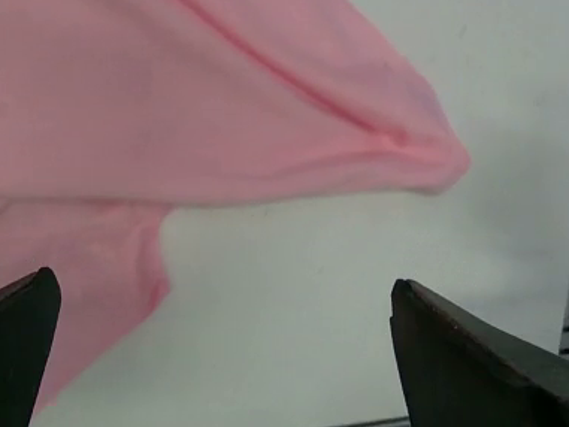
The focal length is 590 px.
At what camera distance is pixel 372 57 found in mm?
492

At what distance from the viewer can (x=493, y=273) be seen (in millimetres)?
630

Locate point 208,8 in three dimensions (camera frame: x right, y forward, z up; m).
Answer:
(-0.052, 0.397, 0.140)

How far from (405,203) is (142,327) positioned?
0.265 m

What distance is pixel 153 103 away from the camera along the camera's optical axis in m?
0.382

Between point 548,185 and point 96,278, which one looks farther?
point 548,185

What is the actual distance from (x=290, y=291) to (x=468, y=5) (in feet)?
1.047

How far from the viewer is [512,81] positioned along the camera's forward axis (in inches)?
24.11

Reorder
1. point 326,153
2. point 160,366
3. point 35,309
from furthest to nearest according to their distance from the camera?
1. point 326,153
2. point 160,366
3. point 35,309

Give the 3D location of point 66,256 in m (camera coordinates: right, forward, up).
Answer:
(-0.137, 0.359, -0.027)

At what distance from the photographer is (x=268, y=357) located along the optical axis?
0.463 m

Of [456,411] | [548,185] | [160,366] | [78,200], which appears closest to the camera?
[456,411]

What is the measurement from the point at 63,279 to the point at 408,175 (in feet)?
1.028

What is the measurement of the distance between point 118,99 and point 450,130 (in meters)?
0.326

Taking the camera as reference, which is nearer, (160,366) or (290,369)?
(160,366)

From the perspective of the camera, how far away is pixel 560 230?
0.701m

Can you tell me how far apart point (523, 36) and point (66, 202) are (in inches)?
19.34

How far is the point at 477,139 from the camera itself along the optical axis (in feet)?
1.931

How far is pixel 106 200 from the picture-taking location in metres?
0.370

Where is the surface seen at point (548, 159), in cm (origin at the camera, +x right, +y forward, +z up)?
(29.3, 66.9, 6.0)

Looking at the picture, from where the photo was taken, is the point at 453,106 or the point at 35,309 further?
the point at 453,106

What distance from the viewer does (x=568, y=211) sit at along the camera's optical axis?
0.705m

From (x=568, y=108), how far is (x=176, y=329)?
51.9cm
